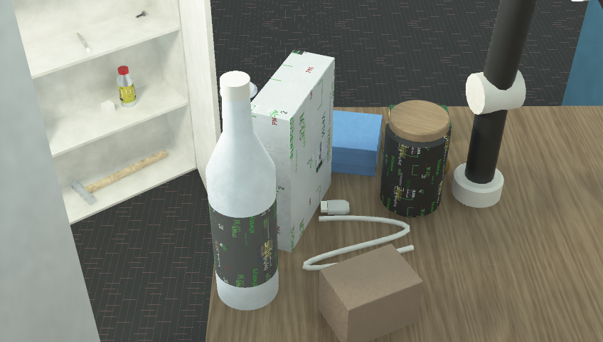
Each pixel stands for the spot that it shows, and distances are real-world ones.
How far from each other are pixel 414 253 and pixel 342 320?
7.19 inches

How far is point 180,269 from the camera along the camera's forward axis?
80.14 inches

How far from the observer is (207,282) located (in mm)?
1999

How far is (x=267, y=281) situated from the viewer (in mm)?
884

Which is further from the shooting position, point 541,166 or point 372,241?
point 541,166

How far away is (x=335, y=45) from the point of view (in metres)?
2.996

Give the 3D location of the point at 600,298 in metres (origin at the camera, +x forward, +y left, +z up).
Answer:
(0.916, -0.366, -0.156)

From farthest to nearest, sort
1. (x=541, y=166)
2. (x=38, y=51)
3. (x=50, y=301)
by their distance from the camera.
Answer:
(x=38, y=51)
(x=50, y=301)
(x=541, y=166)

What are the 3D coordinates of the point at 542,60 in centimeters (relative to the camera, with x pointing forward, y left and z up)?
(291.0, -93.8, 43.0)

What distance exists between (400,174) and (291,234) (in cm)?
16.5

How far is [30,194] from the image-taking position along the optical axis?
1.204m

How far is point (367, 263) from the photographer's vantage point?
866mm

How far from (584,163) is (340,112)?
37.3cm

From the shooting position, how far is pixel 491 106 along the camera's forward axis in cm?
94.3

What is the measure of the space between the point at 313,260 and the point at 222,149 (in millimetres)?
246

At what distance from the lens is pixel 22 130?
1171 millimetres

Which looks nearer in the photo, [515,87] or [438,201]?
[515,87]
